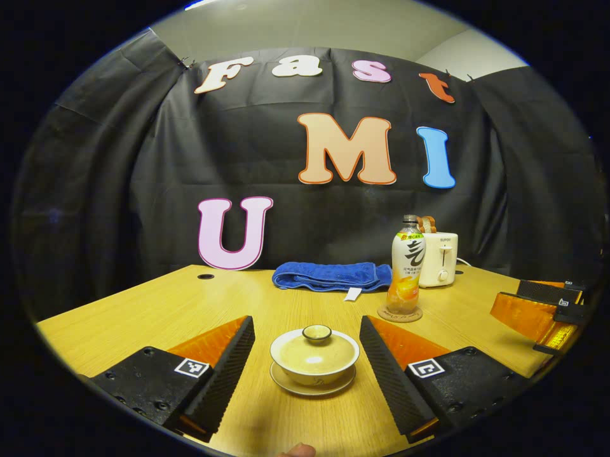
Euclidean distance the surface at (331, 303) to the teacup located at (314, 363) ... 11 inches
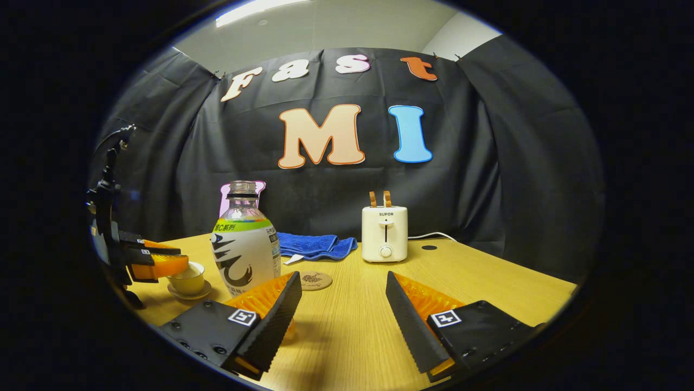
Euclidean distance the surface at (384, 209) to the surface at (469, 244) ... 22 inches
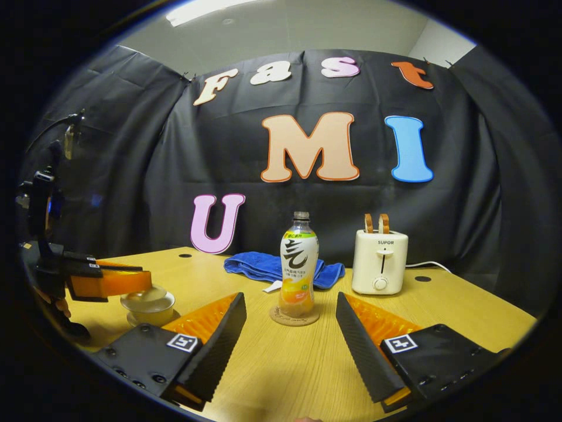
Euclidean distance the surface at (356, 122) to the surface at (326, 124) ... 5 inches
